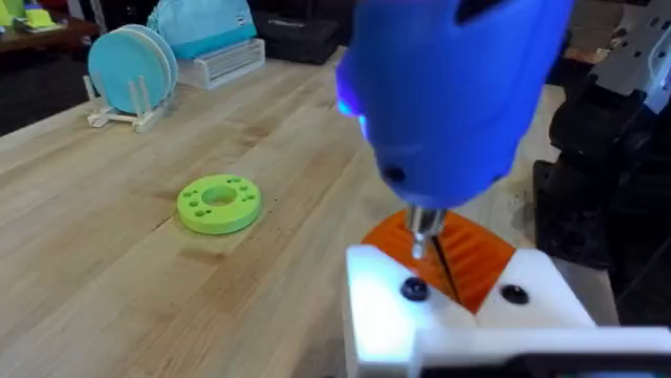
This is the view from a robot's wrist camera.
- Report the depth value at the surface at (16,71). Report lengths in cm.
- Looks like 273.2 cm.
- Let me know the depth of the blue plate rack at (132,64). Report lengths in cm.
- It's 56.4 cm away.
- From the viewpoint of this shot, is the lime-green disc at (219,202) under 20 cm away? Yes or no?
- no
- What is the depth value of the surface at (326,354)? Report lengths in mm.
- Its depth is about 305 mm.
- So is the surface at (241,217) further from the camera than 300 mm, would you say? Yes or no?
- yes
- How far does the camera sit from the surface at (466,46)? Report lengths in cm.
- Its depth is about 7.1 cm.
